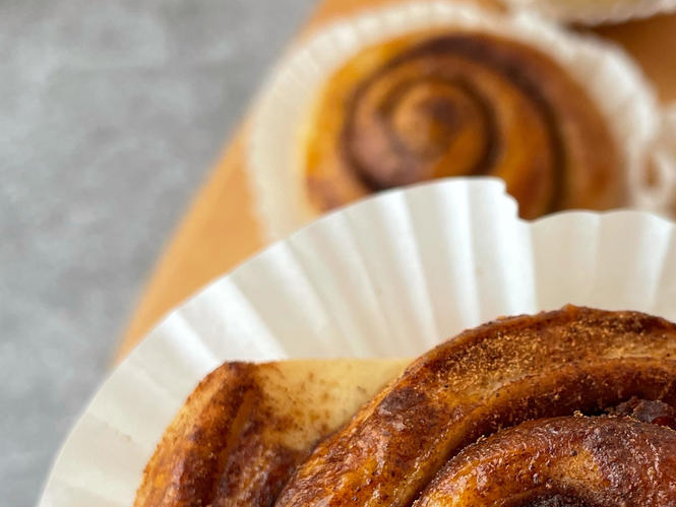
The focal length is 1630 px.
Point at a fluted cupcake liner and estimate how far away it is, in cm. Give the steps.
Location: (417, 16)
Endpoints: (249, 116), (641, 74)
Apparent span = √((641 - 249)² + (116 - 74)²) = 394 px
Actual span ≈ 7.6 cm
Distance = focal length × actual span / apparent span = 1630 × 7.6 / 394 = 31.4 cm
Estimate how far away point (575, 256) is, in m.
0.218
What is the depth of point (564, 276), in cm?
21.9
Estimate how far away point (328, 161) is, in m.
0.295
